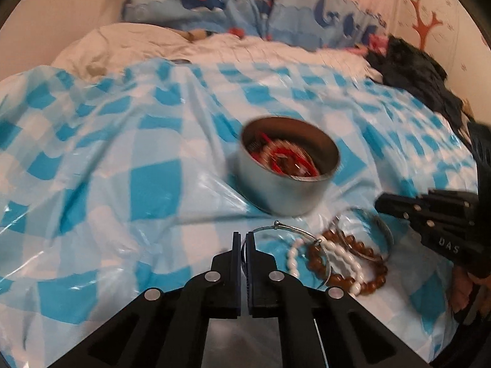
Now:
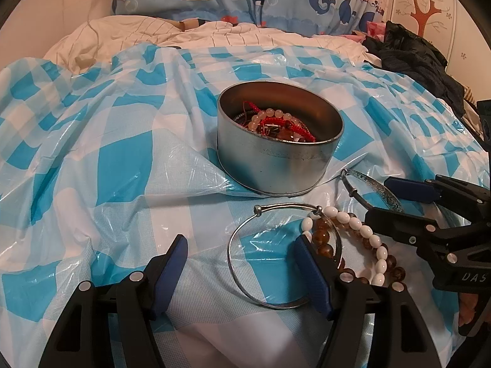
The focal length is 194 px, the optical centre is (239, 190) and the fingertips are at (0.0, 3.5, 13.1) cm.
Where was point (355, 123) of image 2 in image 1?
[352, 150]
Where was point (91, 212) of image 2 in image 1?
[127, 227]
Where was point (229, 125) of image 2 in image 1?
[247, 158]
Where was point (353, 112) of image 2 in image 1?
[351, 139]
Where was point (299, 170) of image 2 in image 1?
[303, 198]
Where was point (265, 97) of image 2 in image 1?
[274, 128]
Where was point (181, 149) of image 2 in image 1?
[206, 176]
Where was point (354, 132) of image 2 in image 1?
[351, 159]
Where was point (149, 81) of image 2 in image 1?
[166, 100]
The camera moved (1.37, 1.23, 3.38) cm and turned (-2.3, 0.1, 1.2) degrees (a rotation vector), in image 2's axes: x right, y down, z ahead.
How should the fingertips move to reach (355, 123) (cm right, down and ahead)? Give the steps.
Match in image 1: (352, 150)
Lens distortion: too large to triangulate
Depth by eye ~ 18.2 cm
Right of the camera ~ 13.1 cm
Down from the camera ~ -7.6 cm
Offset = (right, down, depth) - fingertips = (13.1, -7.6, 18.2) - (0.0, 3.5, 13.1) = (13.1, -11.1, 5.1) cm
Between the fingers? no
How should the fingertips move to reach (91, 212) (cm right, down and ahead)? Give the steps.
Match in image 1: (127, 227)
Lens distortion: too large to triangulate
Depth by eye ~ 11.7 cm
Right of the camera ~ -11.5 cm
Down from the camera ~ 1.7 cm
Offset = (right, down, depth) - fingertips = (-11.5, 1.7, 11.7) - (0.0, 3.5, 13.1) = (-11.5, -1.8, -1.4) cm
Between the fingers? no
